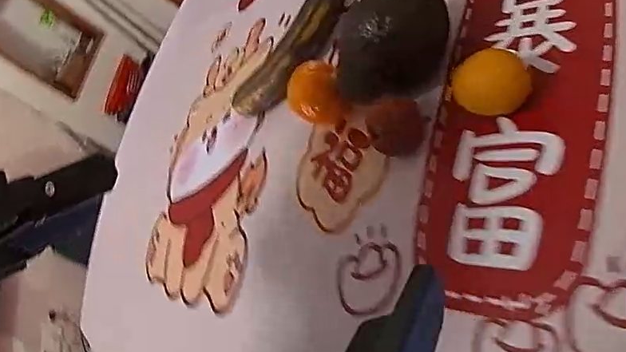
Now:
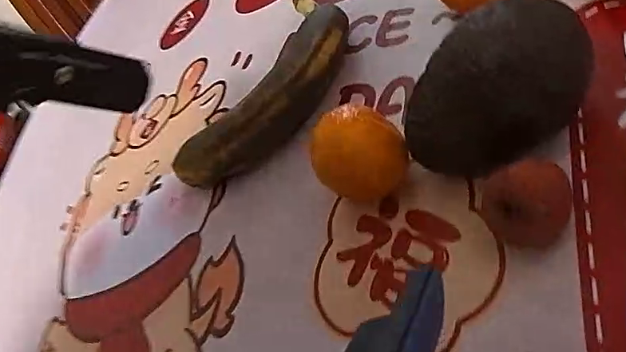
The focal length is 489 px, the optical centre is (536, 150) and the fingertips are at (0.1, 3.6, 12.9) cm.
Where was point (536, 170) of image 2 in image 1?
[390, 105]
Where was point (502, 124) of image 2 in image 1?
[389, 73]
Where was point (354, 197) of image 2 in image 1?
[321, 121]
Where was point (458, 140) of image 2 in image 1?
[360, 86]
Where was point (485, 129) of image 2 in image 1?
[377, 78]
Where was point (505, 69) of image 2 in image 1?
[372, 39]
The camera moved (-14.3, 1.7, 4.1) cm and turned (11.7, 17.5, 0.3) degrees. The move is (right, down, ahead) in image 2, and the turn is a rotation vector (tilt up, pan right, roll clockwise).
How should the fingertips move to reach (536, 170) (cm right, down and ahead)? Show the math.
Same point in image 1: (390, 105)
Lens distortion: small
Corrected for the turn = (390, 105) rotated by (-11.7, -17.5, -0.3) degrees = (204, 208)
Parallax in x = 204 - 536 = -332 px
Pixels from centre = 204 - 536 = -332 px
Depth = (focal length × move right - pixels from centre × move ahead) / parallax = (489 × (-14.3) - (-332) × 4.1) / (-332) = (-6992.7 - (-1361.2)) / (-332) = -5631.5 / (-332) = 17.0 cm
Right of the camera = (x - centre x) × depth / focal length = (536 - 536) × 17.0 / 489 = 0.0 cm
Down from the camera = (y - centre y) × depth / focal length = (170 - 150) × 17.0 / 489 = 0.7 cm
Offset = (right, down, depth) - fingertips = (0.0, 0.7, 17.0) - (0.1, 3.6, 12.9) = (-0.1, -2.9, 4.1) cm
Between the fingers? no
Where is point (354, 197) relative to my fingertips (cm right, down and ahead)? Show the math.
Same point in image 1: (321, 121)
Lens distortion: too large to triangulate
Depth ≈ 18.2 cm
Right of the camera ≈ -7.1 cm
Down from the camera ≈ 1.9 cm
Offset = (right, down, depth) - fingertips = (-7.1, 1.9, 18.2) - (0.1, 3.6, 12.9) = (-7.2, -1.7, 5.3) cm
Between the fingers? no
